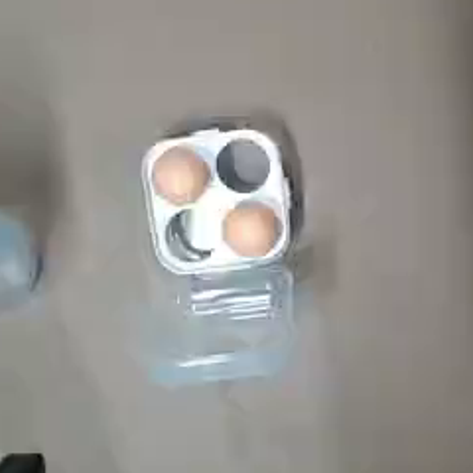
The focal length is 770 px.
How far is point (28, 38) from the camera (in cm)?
59.0
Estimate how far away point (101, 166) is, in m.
0.601
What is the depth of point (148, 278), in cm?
61.1
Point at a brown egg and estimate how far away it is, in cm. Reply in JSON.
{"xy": [180, 174], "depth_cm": 55.7}
